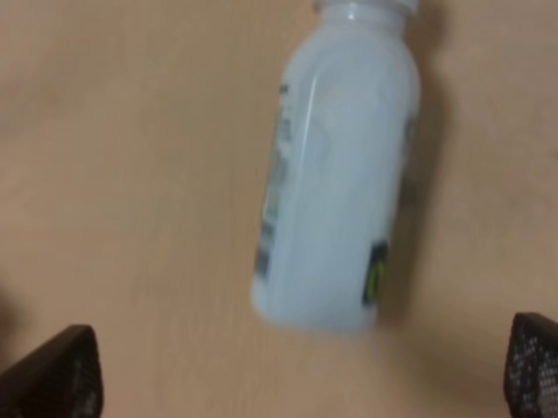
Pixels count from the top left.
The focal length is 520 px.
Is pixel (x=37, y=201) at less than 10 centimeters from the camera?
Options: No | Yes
No
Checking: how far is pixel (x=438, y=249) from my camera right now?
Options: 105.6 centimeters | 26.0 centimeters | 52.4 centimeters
26.0 centimeters
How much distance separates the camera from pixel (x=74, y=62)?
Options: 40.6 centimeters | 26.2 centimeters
26.2 centimeters
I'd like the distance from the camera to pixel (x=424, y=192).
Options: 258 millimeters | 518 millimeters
258 millimeters
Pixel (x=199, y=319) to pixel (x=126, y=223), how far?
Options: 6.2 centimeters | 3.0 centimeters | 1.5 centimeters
6.2 centimeters
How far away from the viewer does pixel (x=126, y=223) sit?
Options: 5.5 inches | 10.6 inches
10.6 inches
